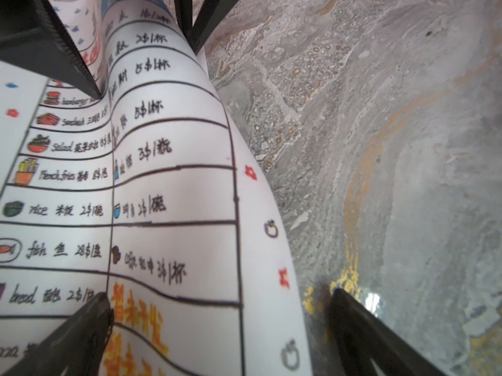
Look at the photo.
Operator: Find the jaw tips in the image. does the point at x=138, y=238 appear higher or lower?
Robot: In the image, the point at x=138, y=238 appears higher than the jaw tips.
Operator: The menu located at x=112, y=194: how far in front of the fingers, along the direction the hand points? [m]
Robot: 0.037 m ahead.
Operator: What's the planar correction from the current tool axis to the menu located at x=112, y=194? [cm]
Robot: The alignment correction needed for the menu located at x=112, y=194 in the tool frame is 5.6 cm left and 2.6 cm up.
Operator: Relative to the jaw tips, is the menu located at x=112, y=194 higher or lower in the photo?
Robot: In the photo, the menu located at x=112, y=194 appears higher than the jaw tips.
